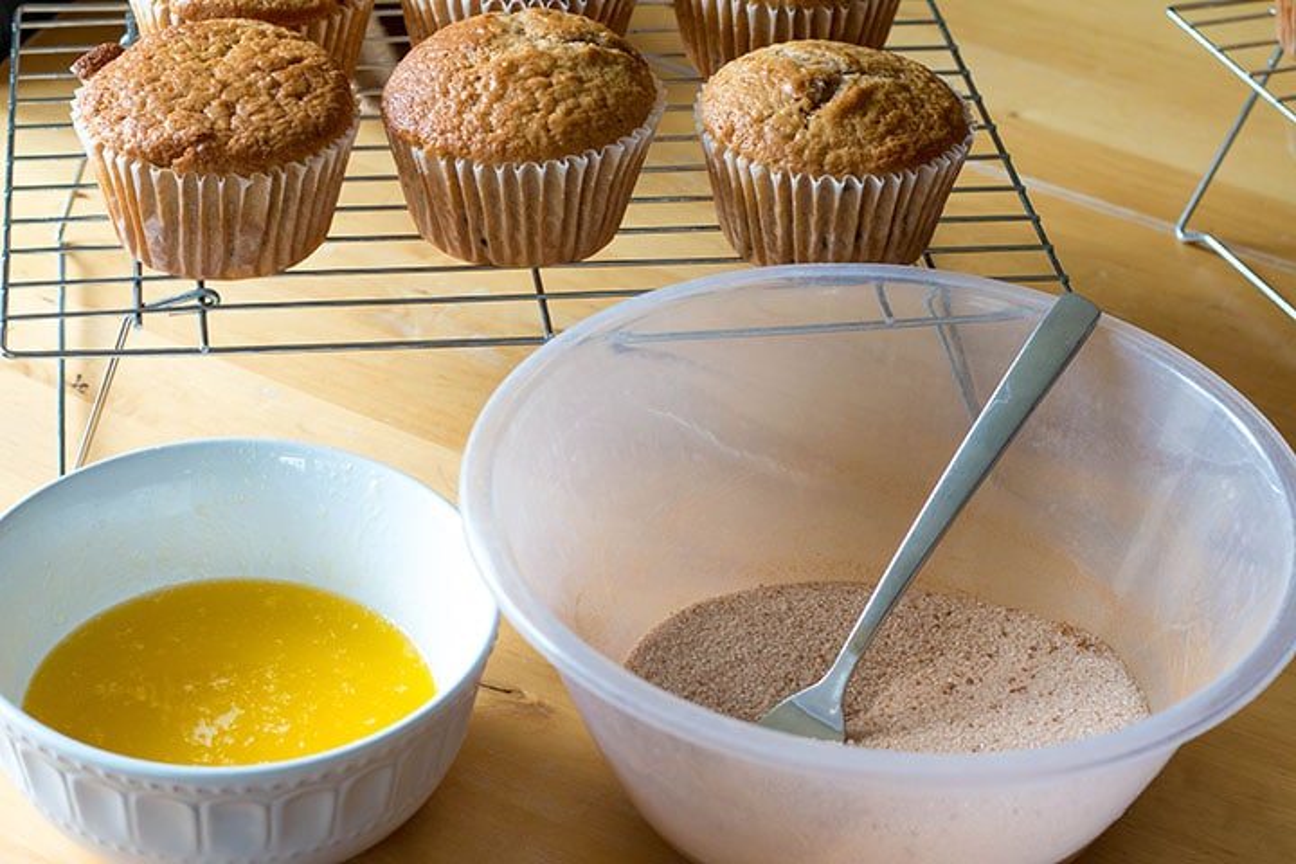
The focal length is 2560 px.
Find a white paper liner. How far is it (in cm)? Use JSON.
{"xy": [522, 198], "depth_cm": 67.5}
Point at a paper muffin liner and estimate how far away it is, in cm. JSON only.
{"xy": [222, 211], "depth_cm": 64.9}
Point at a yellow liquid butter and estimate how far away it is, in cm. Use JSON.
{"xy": [229, 674], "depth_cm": 56.6}
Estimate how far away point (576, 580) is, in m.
0.592
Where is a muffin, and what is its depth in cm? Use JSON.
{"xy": [216, 144], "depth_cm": 63.7}
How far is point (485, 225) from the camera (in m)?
0.685
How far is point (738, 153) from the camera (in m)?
0.672
